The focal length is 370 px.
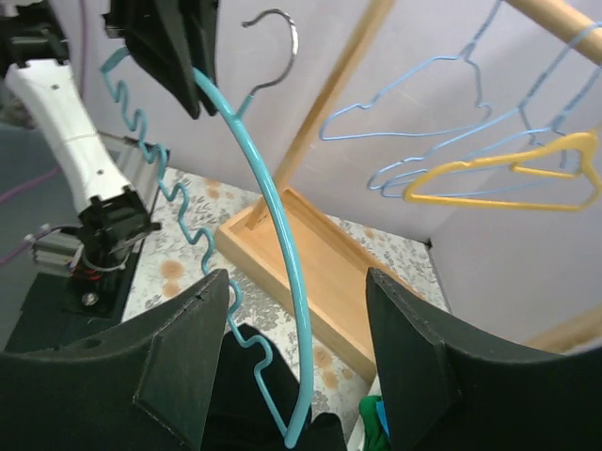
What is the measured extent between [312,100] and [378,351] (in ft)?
2.274

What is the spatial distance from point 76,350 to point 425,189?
3.157 ft

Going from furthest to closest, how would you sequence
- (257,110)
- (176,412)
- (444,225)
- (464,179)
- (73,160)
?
(444,225) → (464,179) → (257,110) → (73,160) → (176,412)

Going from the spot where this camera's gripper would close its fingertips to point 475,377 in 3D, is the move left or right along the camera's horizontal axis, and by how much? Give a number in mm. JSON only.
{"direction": "right", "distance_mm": 29}

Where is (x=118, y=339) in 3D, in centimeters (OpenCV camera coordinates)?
(-3.8, 2.3, 7.7)

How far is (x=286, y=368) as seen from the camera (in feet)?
1.620

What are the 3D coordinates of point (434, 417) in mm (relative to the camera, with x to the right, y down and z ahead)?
(27, 38, 75)

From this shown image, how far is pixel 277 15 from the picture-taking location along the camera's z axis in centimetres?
62.8

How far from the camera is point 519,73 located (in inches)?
28.72

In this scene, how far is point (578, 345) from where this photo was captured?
529 mm

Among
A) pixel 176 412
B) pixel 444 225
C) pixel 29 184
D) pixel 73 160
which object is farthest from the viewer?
pixel 444 225

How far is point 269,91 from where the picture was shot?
730 millimetres

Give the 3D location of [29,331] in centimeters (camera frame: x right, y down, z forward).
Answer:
(-36.2, 13.6, 48.7)

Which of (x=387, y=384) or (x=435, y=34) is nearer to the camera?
(x=387, y=384)

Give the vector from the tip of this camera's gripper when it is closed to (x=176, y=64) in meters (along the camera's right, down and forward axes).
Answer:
(-0.095, -0.147, 0.135)

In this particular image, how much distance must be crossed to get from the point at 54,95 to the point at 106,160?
98 mm

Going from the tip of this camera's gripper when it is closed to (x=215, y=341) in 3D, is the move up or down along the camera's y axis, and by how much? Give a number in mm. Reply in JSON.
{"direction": "down", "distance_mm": 19}

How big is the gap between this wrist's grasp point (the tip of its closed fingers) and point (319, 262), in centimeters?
65.4

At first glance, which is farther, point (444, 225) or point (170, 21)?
point (444, 225)

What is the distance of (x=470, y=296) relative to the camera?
89.2 cm

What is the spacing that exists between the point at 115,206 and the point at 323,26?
1.515ft

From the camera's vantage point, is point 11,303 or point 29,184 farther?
point 29,184

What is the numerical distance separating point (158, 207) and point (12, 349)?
32.9 cm

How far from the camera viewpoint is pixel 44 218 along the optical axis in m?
0.596

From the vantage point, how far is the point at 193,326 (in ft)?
0.330

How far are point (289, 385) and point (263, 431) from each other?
0.063 m

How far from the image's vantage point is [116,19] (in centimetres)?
28.6
